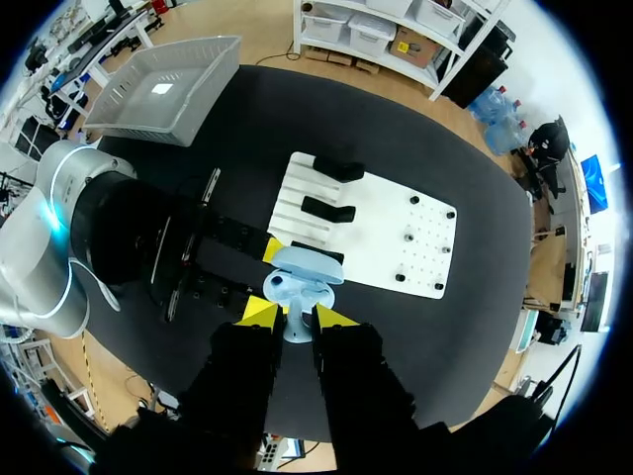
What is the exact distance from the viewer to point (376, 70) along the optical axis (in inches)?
46.07

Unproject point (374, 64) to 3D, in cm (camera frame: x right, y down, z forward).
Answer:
(54.0, -128.6, 116.8)

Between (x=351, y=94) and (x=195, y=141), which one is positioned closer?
(x=195, y=141)

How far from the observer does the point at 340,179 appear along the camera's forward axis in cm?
27.7

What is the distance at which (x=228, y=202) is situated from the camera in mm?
289

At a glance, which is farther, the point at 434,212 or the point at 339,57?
the point at 339,57

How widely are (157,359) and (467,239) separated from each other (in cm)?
59.6

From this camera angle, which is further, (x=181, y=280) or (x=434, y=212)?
(x=434, y=212)

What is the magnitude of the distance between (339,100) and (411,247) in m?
0.280

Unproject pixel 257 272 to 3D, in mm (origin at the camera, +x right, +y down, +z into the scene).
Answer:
(-64, 57, 279)

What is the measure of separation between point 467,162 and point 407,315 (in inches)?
12.80

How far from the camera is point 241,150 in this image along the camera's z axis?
11.76 inches

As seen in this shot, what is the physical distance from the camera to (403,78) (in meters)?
1.226

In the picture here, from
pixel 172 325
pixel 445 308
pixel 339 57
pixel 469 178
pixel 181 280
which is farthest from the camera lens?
pixel 339 57

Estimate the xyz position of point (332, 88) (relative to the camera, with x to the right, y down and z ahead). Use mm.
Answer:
(53, -266, 323)

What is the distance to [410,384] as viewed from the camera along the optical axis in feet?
0.869

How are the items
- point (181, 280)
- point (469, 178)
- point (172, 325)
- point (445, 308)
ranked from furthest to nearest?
point (469, 178) → point (445, 308) → point (172, 325) → point (181, 280)

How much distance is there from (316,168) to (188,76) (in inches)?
15.16

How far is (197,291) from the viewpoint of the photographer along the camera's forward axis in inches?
5.57

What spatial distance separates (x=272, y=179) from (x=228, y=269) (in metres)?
0.143

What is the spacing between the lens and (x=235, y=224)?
14.8 cm

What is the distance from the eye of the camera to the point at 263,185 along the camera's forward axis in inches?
11.56

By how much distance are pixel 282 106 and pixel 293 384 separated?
0.455m
